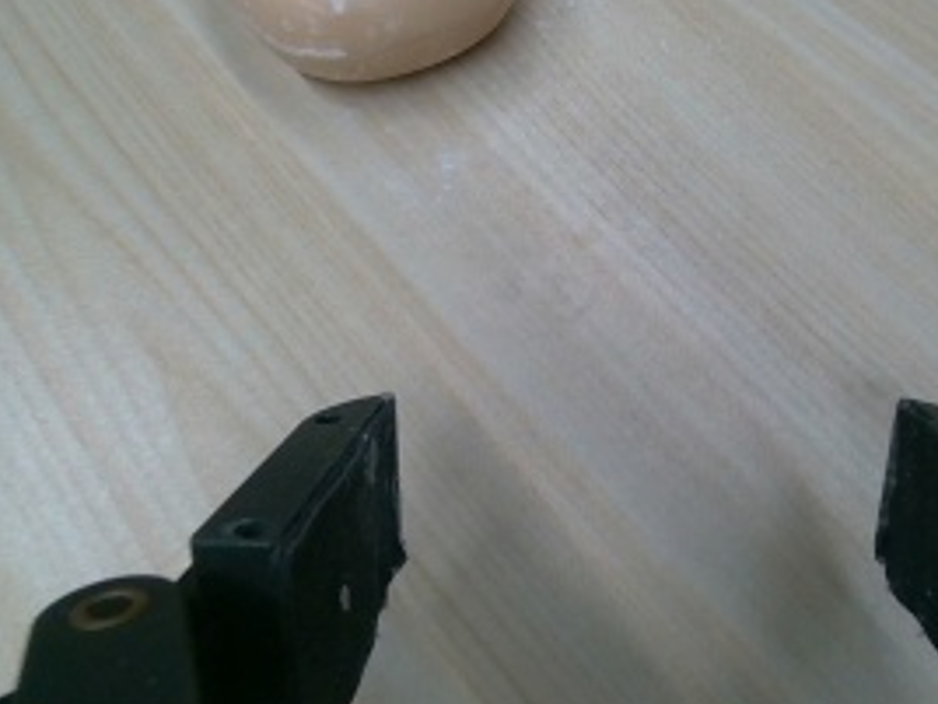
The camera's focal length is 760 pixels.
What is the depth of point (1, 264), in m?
0.132
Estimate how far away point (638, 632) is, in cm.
11.5
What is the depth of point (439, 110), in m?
0.141
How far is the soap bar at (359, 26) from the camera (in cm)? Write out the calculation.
Physical size ≈ 4.2 cm
Edge pixels: (253, 26), (498, 26)
Apparent size = 498 - 253 = 245 px
Distance from the camera = focal length · physical size / apparent size = 760 · 4.2 / 245 = 13.0 cm
